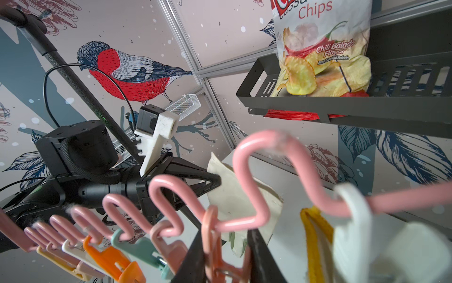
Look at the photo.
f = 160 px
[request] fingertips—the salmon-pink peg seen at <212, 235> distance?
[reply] The gap between the jaw tips and the salmon-pink peg seen at <212, 235> is about 1.7 centimetres.
